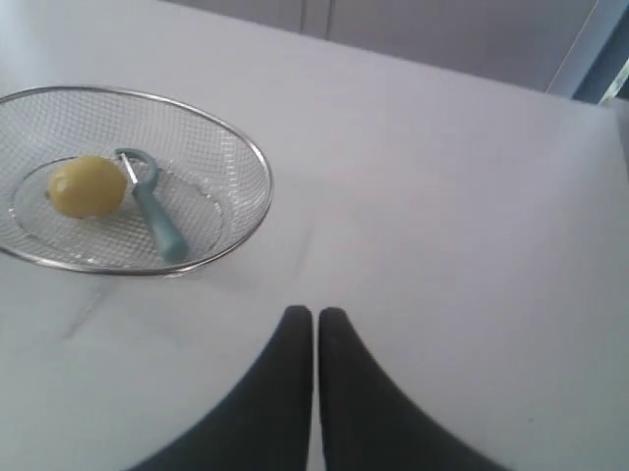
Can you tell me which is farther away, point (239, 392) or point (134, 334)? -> point (134, 334)
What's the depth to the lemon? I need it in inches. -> 17in
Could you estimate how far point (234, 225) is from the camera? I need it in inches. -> 19in
